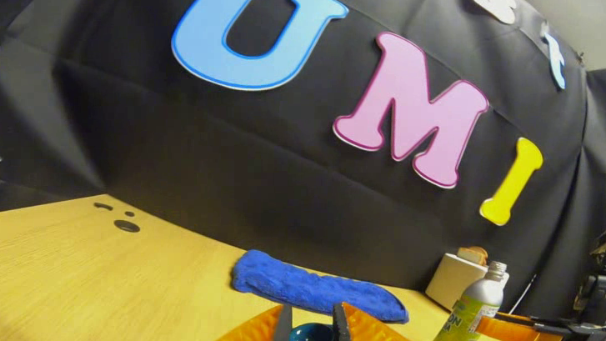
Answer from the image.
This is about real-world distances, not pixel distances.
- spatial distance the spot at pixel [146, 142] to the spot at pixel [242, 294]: 0.421 m
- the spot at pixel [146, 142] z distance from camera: 0.532 m
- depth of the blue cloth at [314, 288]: 0.441 m
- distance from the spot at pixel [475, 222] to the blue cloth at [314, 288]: 0.524 m
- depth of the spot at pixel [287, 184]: 0.579 m
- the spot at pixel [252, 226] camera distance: 0.590 m
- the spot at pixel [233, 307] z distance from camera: 0.326 m
